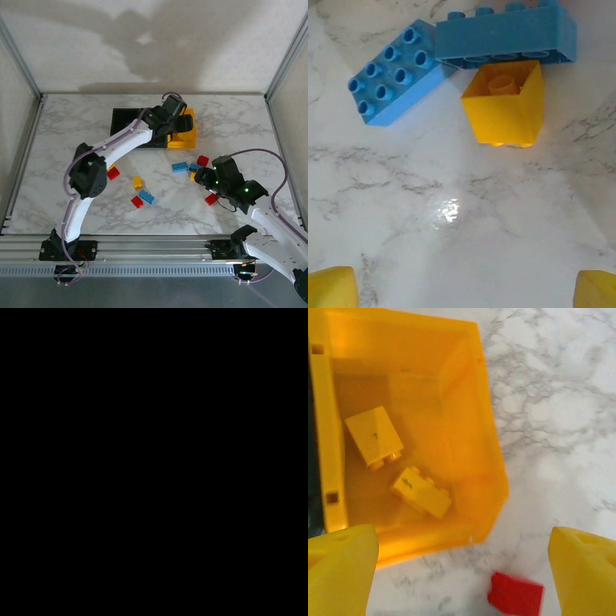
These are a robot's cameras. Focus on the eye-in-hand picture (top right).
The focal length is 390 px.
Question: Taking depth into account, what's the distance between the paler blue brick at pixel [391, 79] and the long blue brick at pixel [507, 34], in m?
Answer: About 0.079 metres.

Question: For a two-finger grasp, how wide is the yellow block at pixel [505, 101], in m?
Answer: I'd put it at 0.041 metres.

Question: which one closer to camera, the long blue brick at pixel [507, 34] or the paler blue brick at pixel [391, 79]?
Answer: The long blue brick, I think.

